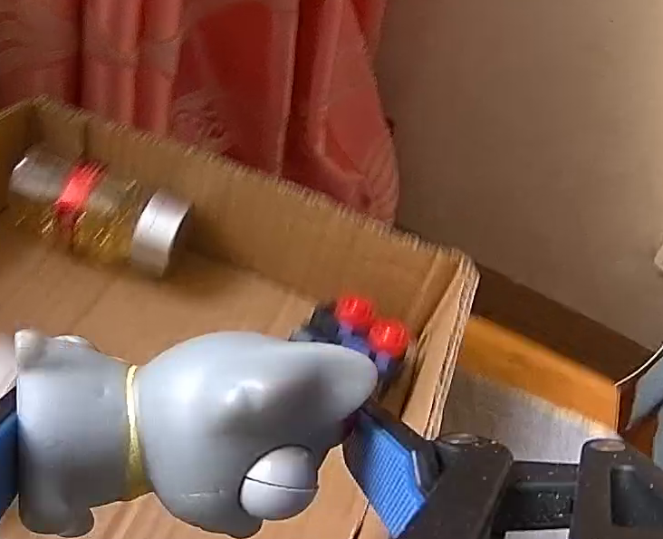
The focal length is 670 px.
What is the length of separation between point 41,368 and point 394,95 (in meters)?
0.988

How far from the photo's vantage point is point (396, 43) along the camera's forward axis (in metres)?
0.980

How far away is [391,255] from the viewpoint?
32.9 centimetres

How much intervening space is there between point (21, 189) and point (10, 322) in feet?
0.228

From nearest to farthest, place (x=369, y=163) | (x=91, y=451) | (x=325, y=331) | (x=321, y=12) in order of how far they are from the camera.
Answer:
(x=91, y=451) → (x=325, y=331) → (x=321, y=12) → (x=369, y=163)

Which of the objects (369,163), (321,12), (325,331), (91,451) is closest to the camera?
(91,451)

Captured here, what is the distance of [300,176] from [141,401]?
2.426 feet

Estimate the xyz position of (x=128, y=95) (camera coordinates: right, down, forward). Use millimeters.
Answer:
(-161, -141, 512)

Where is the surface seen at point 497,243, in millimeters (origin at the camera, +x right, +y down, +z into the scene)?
(290, -43, 1146)

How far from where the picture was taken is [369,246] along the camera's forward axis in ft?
1.082

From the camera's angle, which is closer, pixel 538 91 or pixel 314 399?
pixel 314 399

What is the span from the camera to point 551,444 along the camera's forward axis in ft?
1.146

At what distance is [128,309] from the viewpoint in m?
0.323

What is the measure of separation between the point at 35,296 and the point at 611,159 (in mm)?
911

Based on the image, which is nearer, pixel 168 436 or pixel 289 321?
pixel 168 436

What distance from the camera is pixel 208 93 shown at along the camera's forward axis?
708 mm

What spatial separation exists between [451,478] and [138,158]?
28.6cm

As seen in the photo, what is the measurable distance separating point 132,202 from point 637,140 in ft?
2.836

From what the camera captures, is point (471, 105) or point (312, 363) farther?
point (471, 105)

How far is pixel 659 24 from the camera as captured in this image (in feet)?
2.724

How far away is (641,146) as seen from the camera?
3.113 ft

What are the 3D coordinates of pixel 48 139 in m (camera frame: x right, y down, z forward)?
(-0.149, -0.069, 0.332)

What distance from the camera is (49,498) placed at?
4.17 inches
